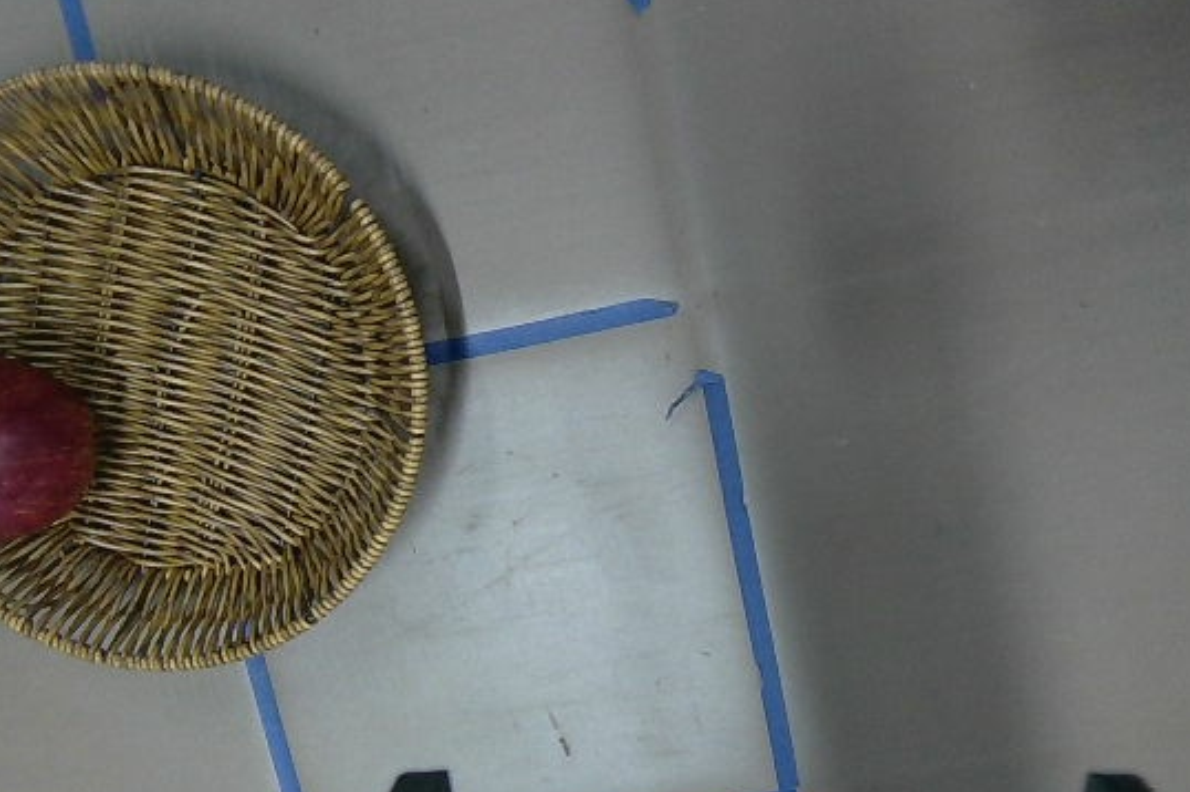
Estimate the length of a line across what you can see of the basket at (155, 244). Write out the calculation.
Real size ≈ 24.2 cm
Opposite edges: (186, 78), (186, 667)
Apparent size = 667 − 78 = 589 px
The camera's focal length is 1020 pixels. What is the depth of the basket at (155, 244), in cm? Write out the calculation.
Distance from the camera = focal length × real size / apparent size = 1020 × 24.2 / 589 = 41.9 cm
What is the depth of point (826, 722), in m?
0.471
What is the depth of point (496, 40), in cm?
42.5
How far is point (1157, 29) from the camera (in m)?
0.411
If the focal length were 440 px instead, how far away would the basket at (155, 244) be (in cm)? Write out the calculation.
Distance from the camera = focal length × real size / apparent size = 440 × 24.2 / 589 = 18.1 cm
